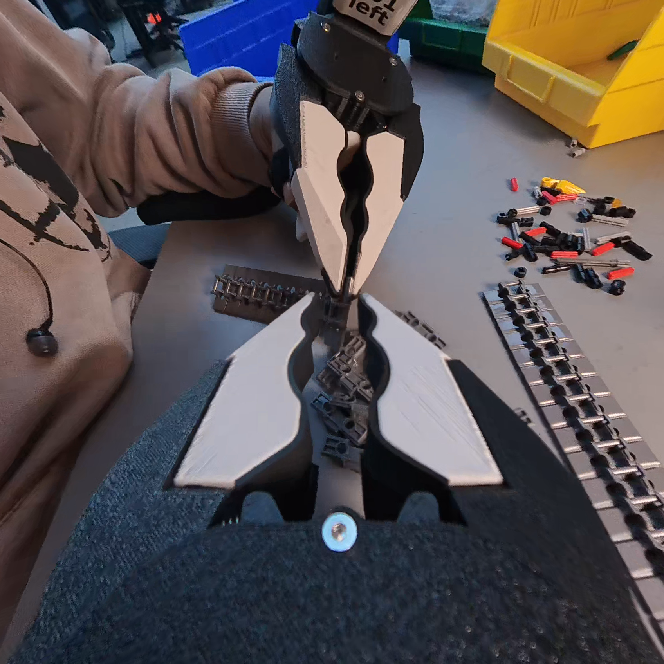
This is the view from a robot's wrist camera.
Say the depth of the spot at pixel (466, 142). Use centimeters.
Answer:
Looks like 33.6 centimeters.
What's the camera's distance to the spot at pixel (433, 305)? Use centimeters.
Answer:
About 22.0 centimeters.
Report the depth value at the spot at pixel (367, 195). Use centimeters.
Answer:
About 16.7 centimeters.
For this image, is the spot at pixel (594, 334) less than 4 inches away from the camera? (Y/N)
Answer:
N
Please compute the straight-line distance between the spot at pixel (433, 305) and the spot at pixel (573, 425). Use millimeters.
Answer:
Around 105 millimeters.
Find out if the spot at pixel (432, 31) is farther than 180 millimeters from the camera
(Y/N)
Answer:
Y
